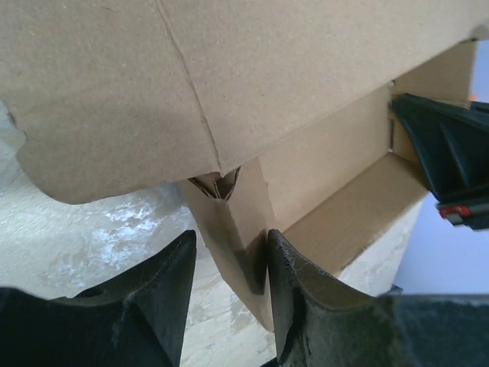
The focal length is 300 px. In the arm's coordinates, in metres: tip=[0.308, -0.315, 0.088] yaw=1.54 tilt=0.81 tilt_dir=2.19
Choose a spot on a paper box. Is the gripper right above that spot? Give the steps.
Paper box: pixel (306, 76)
Going straight down, the gripper lands at: (231, 236)
Offset right in the picture ≈ 0.013 m
Offset up in the picture ≈ 0.075 m
Picture right, in the arm's axes = (cos(yaw), sin(yaw)) = (cos(1.54), sin(1.54)) = (0.031, 1.000)
Picture up, in the arm's axes = (-sin(yaw), cos(yaw)) = (-1.000, 0.031)
Move = offset right × picture right + offset up × picture up = 0.013 × (0.031, 1.000) + 0.075 × (-1.000, 0.031) = (-0.075, 0.015) m
Goal = tip + move = (0.308, -0.315) + (-0.075, 0.015) = (0.233, -0.300) m
Distance to move = √((-0.075)² + 0.015²) = 0.076 m
Lined up (within 0.02 m)? 0.076 ≥ 0.02, so no
